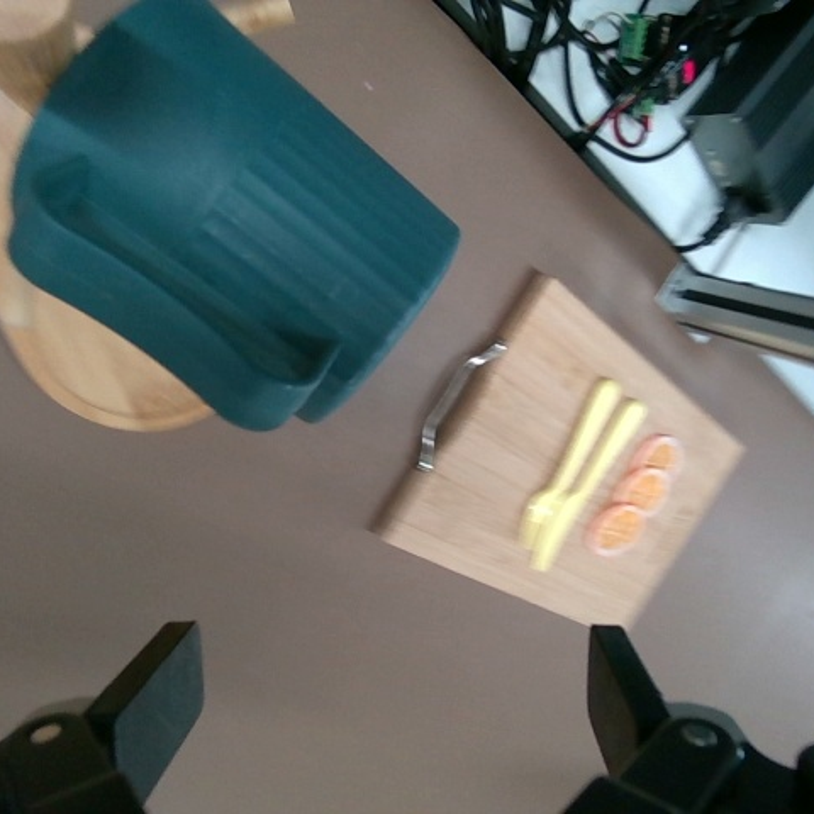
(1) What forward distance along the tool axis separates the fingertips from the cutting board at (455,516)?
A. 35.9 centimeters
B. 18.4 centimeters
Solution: A
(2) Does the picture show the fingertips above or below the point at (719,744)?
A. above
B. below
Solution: A
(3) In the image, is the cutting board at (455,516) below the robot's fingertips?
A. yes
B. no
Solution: B
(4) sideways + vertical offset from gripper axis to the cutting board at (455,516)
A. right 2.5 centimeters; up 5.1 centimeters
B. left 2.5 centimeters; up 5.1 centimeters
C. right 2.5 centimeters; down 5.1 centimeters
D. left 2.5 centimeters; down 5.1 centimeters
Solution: C
